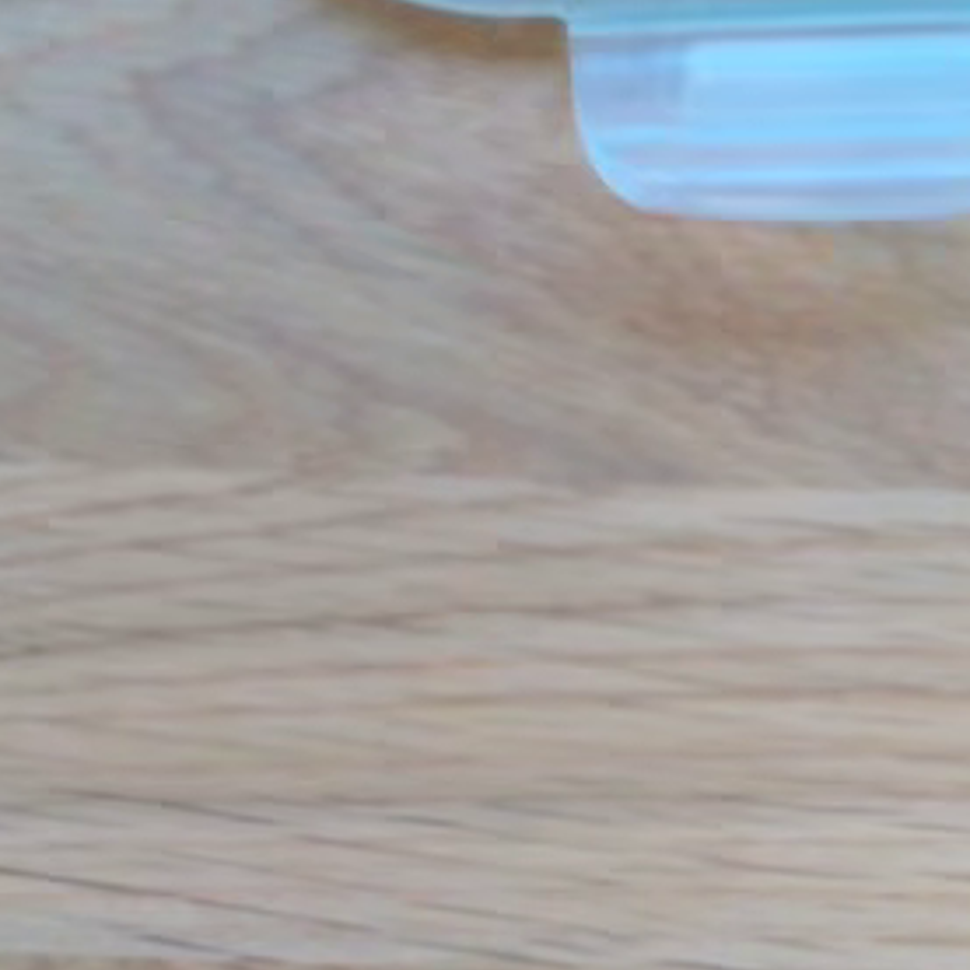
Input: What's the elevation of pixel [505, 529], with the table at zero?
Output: 0.000 m
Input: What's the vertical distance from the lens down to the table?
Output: 0.217 m
